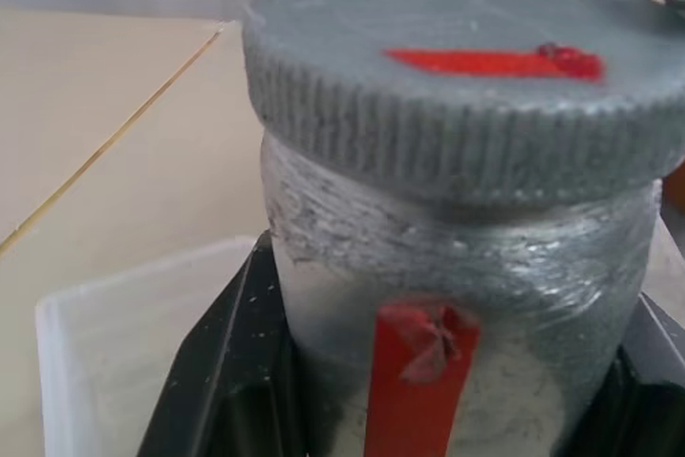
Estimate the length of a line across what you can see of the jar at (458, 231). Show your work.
True size ~ 4.3 cm
Opposite edges: (273, 250), (659, 212)
Apparent size = sqrt((659 - 273)**2 + (250 - 212)**2) = 388 px
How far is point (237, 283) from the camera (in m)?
0.073
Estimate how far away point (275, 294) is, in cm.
7.0
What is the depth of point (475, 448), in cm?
6.2
